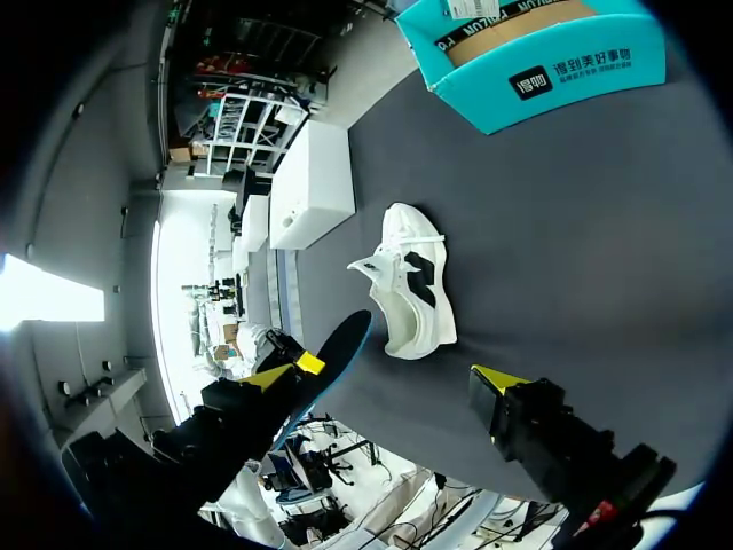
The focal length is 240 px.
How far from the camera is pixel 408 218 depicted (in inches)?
16.45

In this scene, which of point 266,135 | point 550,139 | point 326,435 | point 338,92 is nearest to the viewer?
point 550,139

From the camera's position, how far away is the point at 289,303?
1095 millimetres

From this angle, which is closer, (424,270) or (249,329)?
(424,270)

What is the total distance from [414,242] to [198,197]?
5.164 meters

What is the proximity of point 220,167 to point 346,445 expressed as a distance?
5336mm

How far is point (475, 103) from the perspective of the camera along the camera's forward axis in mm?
254

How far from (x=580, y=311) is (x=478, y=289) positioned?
17.2 cm

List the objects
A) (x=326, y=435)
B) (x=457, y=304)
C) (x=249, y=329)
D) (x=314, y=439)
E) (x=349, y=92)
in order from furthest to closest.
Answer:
(x=314, y=439)
(x=326, y=435)
(x=349, y=92)
(x=249, y=329)
(x=457, y=304)

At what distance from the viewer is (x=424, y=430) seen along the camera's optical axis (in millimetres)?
462

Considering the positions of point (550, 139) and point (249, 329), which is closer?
point (550, 139)

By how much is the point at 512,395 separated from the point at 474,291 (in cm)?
32.7

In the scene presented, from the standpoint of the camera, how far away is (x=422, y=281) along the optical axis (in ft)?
1.292

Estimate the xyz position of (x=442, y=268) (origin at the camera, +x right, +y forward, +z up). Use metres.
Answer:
(0.103, 0.413, 0.023)

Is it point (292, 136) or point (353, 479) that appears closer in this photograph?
point (353, 479)

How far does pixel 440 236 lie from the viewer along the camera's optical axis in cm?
40.8

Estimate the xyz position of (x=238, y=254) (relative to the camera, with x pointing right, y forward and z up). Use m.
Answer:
(-1.581, 2.272, 0.295)

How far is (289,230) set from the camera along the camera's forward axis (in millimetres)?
671

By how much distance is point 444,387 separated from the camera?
0.424m

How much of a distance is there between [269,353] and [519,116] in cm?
57.3

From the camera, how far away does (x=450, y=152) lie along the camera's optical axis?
39.3 cm

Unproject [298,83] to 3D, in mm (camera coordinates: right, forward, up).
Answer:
(-1156, 2266, 2689)

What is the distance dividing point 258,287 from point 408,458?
169.2 centimetres
